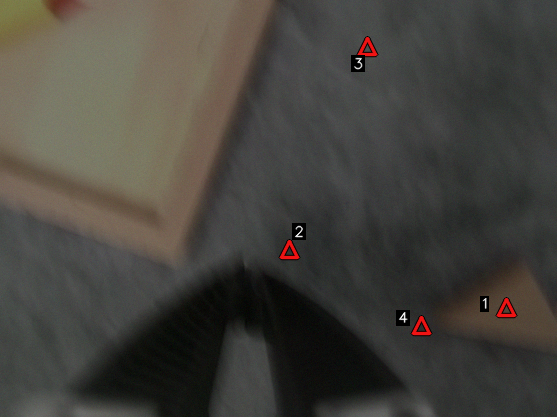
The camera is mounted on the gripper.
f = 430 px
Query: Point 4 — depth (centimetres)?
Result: 14.7
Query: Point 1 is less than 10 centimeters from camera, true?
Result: No.
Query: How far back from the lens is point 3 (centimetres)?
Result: 14.0
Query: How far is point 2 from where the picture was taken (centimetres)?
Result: 14.3
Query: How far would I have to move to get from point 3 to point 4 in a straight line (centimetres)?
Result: 9.4
